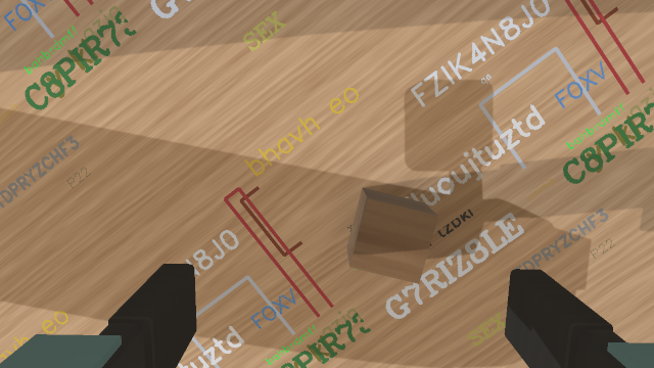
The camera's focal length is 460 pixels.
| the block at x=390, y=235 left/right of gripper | Right |
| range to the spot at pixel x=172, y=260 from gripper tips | 12.9 cm |
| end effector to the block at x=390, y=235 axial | 5.9 cm |
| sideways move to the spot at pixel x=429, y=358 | 4.8 cm to the right |
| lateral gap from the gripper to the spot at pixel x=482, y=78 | 7.0 cm to the right |
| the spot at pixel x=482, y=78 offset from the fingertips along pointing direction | 9.4 cm |
